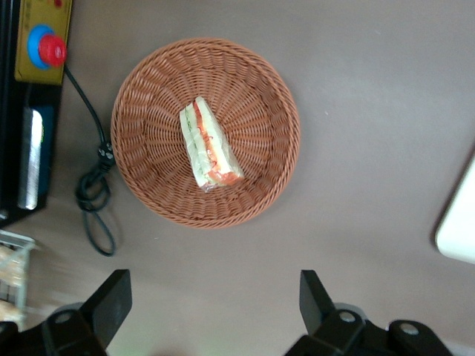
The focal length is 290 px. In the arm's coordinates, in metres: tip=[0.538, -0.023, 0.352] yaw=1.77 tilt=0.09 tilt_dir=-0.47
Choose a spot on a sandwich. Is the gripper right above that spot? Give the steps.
Sandwich: pixel (208, 144)
Where the gripper would land: (240, 173)
Gap right in the image ≈ -0.042 m
Gap up in the image ≈ 0.046 m
Image right, in the arm's axes = (cos(yaw), sin(yaw)) = (cos(1.77), sin(1.77)) = (-0.198, 0.980)
Image up, in the arm's axes = (-sin(yaw), cos(yaw)) = (-0.980, -0.198)
Move = gap right × image right + gap up × image up = -0.042 × (-0.198, 0.980) + 0.046 × (-0.980, -0.198) = (-0.037, -0.050) m
Goal = tip + move = (0.538, -0.023) + (-0.037, -0.050) = (0.501, -0.073) m
Distance to move = √((-0.037)² + (-0.050)²) = 0.062 m
Lined up (within 0.02 m)? 0.062 ≥ 0.02, so no
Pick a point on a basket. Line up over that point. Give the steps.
Basket: pixel (148, 130)
Where the gripper would land: (240, 173)
Gap right in the image ≈ -0.156 m
Gap up in the image ≈ 0.062 m
Image right, in the arm's axes = (cos(yaw), sin(yaw)) = (cos(1.77), sin(1.77)) = (-0.198, 0.980)
Image up, in the arm's axes = (-sin(yaw), cos(yaw)) = (-0.980, -0.198)
Move = gap right × image right + gap up × image up = -0.156 × (-0.198, 0.980) + 0.062 × (-0.980, -0.198) = (-0.030, -0.165) m
Goal = tip + move = (0.538, -0.023) + (-0.030, -0.165) = (0.508, -0.188) m
Distance to move = √((-0.030)² + (-0.165)²) = 0.168 m
Lined up before moving (within 0.02 m)? 0.168 ≥ 0.02, so no
